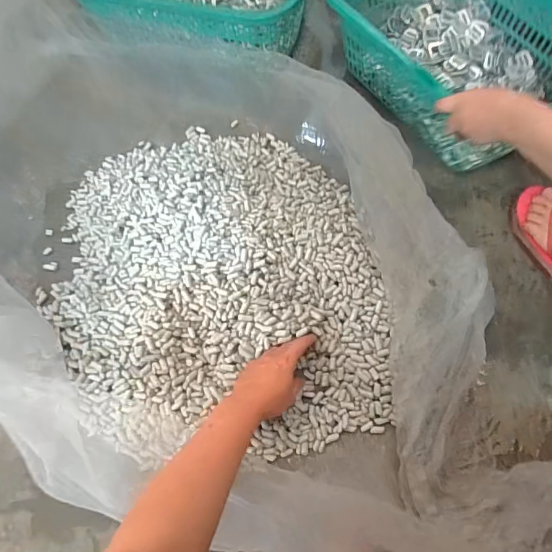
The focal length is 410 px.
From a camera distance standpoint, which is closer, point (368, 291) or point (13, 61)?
point (368, 291)

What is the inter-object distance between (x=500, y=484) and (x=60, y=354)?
629mm

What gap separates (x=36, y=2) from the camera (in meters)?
0.832

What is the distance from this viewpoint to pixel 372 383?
0.556 m

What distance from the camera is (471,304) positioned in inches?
21.43

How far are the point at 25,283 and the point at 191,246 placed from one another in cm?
28.2

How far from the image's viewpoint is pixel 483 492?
0.472m

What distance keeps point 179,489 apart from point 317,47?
851 mm

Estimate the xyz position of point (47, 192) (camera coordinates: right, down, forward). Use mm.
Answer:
(-398, -146, 762)

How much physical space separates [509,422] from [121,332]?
580mm

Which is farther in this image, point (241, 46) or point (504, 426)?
point (241, 46)

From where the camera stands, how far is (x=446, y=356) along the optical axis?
0.536 m

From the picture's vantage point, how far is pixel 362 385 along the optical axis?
1.837 ft

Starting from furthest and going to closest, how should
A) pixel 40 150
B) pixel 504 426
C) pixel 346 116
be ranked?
pixel 40 150, pixel 346 116, pixel 504 426

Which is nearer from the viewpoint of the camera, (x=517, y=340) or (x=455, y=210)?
(x=517, y=340)

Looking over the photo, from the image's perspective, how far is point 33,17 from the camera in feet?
2.721

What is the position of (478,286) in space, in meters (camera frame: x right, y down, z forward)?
(0.284, 0.015, 0.541)

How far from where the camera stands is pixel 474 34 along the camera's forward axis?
0.749 m

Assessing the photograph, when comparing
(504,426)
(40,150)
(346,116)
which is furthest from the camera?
(40,150)

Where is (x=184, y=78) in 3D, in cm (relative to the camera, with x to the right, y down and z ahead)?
(-17.3, -38.3, 82.6)

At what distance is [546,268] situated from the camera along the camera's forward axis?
2.014 feet

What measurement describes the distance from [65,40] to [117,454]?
2.510 feet

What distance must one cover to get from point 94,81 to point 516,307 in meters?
0.862
